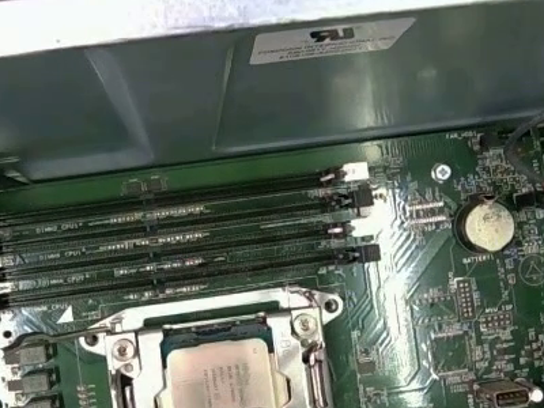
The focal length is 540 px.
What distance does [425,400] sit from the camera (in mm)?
218

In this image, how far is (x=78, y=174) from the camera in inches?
8.05

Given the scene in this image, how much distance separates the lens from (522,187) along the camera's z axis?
0.232 meters

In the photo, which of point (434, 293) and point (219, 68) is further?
point (434, 293)

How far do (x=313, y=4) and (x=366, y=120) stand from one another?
127mm

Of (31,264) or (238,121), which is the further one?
(31,264)

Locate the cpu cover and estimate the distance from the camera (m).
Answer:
(303, 366), 0.206 m

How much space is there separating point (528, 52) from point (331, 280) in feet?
0.357

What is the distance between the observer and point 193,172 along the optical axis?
0.211 metres

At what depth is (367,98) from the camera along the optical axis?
0.161m

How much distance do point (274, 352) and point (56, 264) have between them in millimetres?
90

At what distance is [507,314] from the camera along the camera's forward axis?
22.7 cm

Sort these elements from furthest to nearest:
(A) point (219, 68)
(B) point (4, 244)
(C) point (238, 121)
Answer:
(B) point (4, 244) > (C) point (238, 121) > (A) point (219, 68)

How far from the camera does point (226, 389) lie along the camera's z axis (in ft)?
0.652

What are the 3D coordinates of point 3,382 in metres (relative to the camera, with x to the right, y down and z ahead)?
(-0.103, 0.068, 0.193)

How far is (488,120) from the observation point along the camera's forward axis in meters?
0.224

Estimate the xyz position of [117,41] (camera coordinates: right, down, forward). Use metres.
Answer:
(-0.018, -0.019, 0.063)

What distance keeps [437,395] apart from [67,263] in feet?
0.509
